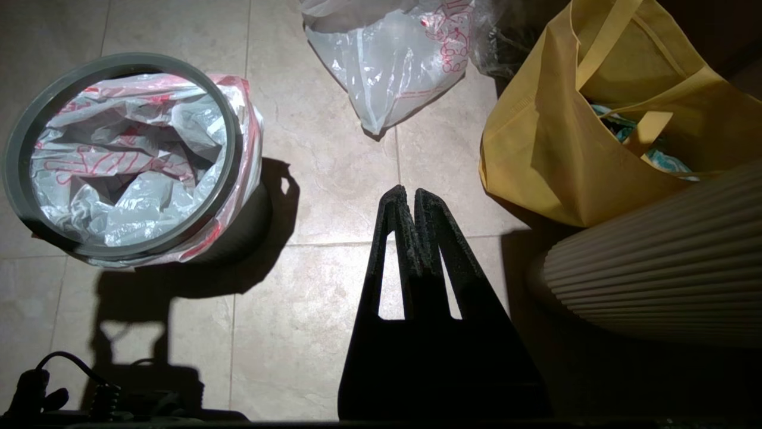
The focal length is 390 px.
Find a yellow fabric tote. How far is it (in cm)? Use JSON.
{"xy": [615, 57], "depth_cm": 48.1}
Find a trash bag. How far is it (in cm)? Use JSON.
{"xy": [390, 45], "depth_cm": 68.1}
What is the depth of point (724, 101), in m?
0.424
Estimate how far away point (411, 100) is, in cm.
71.2
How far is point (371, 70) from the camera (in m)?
0.687
